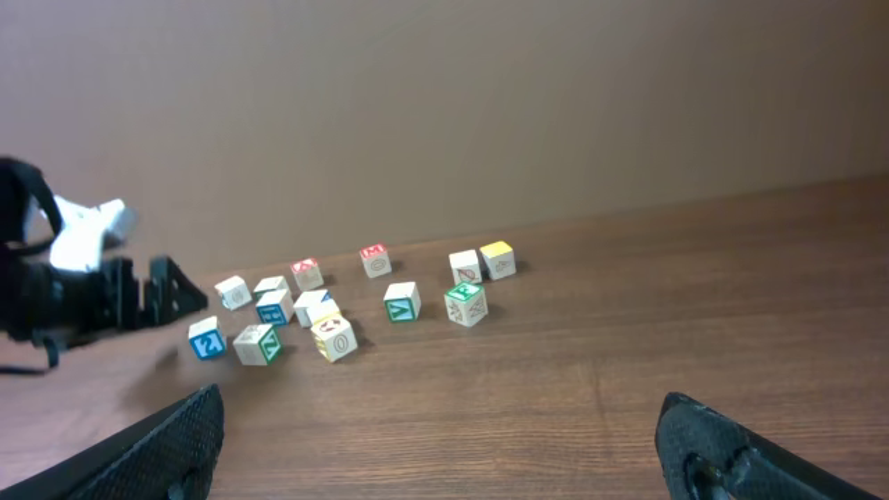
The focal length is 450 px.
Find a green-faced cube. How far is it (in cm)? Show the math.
Pixel: (464, 297)
Edges: (466, 284), (466, 325)
Size in pixels = 325 - 284 = 41 px
Physical size ≈ 4.0 cm
Depth = focal length × physical size / size in pixels = 450 × 4.0 / 41 = 43.9 cm
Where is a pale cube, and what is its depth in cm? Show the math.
Pixel: (331, 332)
Edges: (325, 319), (344, 356)
Size in pixels = √((344 - 325)² + (356 - 319)²) = 42 px
Physical size ≈ 4.0 cm
Depth = focal length × physical size / size in pixels = 450 × 4.0 / 42 = 42.9 cm
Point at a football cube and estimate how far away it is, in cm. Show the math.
Pixel: (257, 346)
Edges: (237, 355), (277, 335)
Size in pixels = √((277 - 237)² + (355 - 335)²) = 45 px
Physical size ≈ 4.2 cm
Depth = focal length × physical size / size in pixels = 450 × 4.2 / 45 = 42.0 cm
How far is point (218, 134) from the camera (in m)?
0.598
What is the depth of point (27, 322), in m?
0.338
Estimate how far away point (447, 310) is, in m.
0.473
